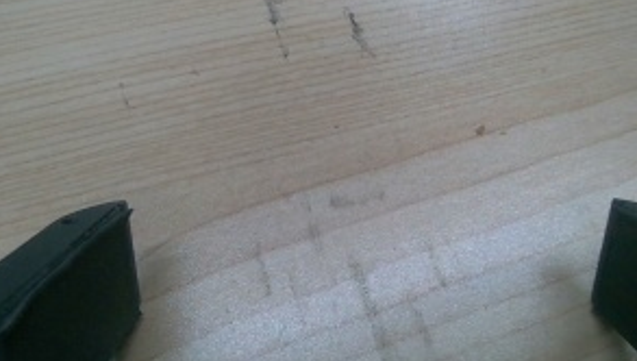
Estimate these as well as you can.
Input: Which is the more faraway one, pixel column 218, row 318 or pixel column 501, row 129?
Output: Pixel column 501, row 129
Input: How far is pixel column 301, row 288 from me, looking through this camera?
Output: 99 millimetres
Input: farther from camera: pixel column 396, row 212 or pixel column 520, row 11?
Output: Pixel column 520, row 11
